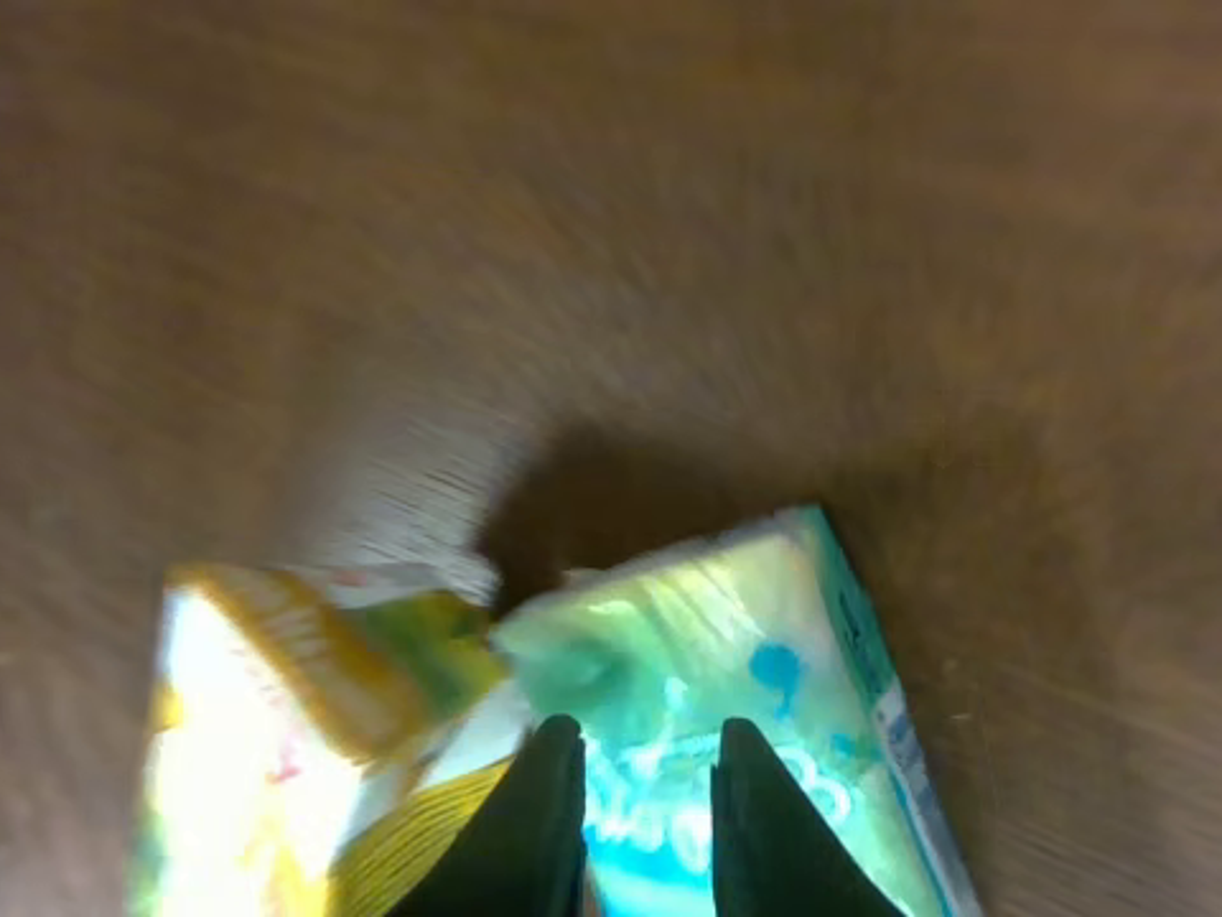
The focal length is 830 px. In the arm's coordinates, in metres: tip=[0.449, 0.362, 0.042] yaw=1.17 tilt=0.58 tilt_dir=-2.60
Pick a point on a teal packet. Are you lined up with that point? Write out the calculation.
Teal packet: pixel (716, 632)
Where the gripper would land: (719, 692)
Error right in the image ≈ 0.000 m
Error up in the image ≈ 0.009 m
Image right, in the arm's axes = (cos(yaw), sin(yaw)) = (cos(1.17), sin(1.17)) = (0.390, 0.921)
Image up, in the arm's axes = (-sin(yaw), cos(yaw)) = (-0.921, 0.390)
Move = error right * image right + error up * image up = 0.000 * (0.390, 0.921) + 0.009 * (-0.921, 0.390) = (-0.008, 0.004) m
Goal = tip + move = (0.449, 0.362) + (-0.008, 0.004) = (0.441, 0.366) m
Length of the move = sqrt((-0.008)^2 + 0.004^2) = 0.009 m
Lined up (within 0.02 m)? 0.009 < 0.02, so yes
